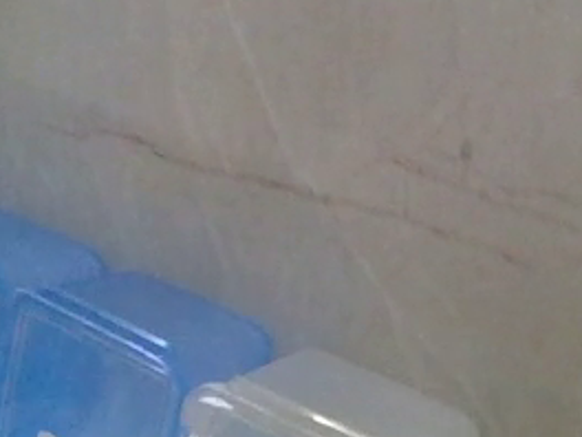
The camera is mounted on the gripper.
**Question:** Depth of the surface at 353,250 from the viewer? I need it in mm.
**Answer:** 109

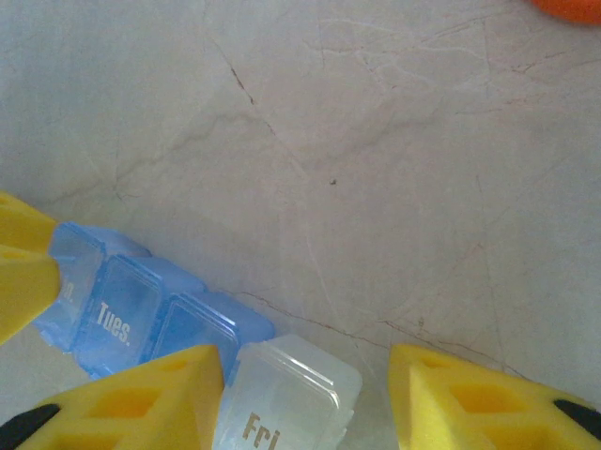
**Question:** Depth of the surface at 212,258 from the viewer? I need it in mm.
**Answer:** 126

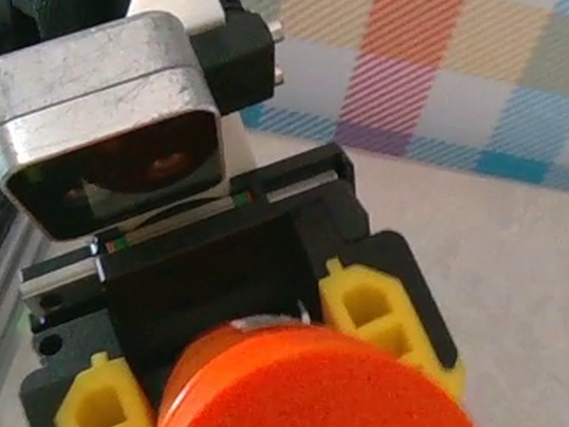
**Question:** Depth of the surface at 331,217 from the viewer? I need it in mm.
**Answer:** 180

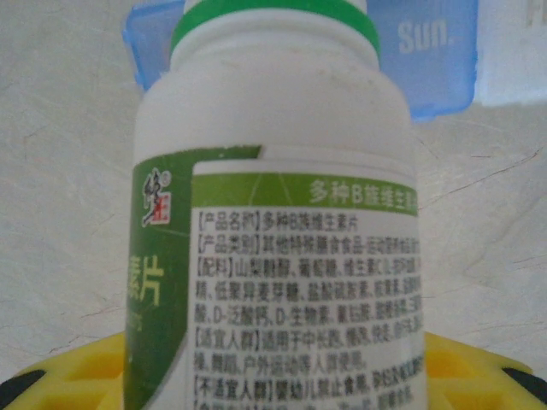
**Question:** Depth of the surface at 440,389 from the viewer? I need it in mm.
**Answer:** 56

